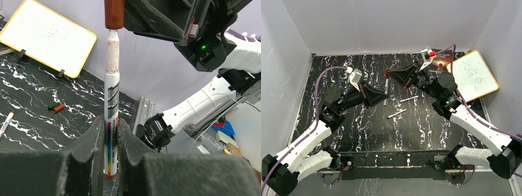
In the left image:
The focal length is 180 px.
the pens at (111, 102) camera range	0.122 m
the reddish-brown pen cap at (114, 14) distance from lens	0.096 m
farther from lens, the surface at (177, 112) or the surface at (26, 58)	the surface at (26, 58)
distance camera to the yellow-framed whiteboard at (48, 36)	0.625 m
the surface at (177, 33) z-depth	0.141 m
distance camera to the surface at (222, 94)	0.478 m
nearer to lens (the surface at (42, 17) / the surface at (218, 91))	the surface at (218, 91)
